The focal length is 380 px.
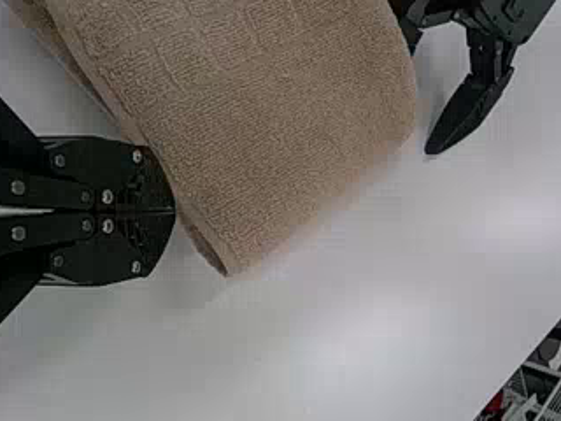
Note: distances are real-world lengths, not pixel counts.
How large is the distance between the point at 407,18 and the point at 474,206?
0.212 meters

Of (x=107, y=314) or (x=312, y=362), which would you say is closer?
(x=107, y=314)

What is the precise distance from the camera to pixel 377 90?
0.245 m

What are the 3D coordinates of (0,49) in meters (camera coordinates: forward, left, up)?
(0.182, 0.129, 0.074)

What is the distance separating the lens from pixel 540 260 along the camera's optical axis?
0.441 meters

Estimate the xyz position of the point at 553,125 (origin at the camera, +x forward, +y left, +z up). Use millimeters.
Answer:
(459, -345, 108)

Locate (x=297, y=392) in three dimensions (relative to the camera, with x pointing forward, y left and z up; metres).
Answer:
(0.269, -0.012, -0.129)

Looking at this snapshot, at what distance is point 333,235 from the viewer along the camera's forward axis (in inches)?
11.24

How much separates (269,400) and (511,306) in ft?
1.001

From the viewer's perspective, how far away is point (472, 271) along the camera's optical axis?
373 mm

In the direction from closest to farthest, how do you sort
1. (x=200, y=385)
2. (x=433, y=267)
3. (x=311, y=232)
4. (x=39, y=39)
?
1. (x=39, y=39)
2. (x=200, y=385)
3. (x=311, y=232)
4. (x=433, y=267)

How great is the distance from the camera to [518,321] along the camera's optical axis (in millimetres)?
415

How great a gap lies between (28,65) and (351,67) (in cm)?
17.2

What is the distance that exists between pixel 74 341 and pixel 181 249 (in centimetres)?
7.1

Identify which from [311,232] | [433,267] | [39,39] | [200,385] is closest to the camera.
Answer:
[39,39]

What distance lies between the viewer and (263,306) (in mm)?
256

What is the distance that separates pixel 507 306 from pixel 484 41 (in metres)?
0.281

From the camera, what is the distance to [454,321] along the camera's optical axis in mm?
358

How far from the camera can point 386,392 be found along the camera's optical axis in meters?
0.312

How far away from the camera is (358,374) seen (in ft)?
0.975

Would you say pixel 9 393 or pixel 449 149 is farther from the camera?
pixel 449 149

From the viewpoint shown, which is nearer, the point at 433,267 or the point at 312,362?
the point at 312,362

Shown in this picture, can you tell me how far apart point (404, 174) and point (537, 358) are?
85.55 inches
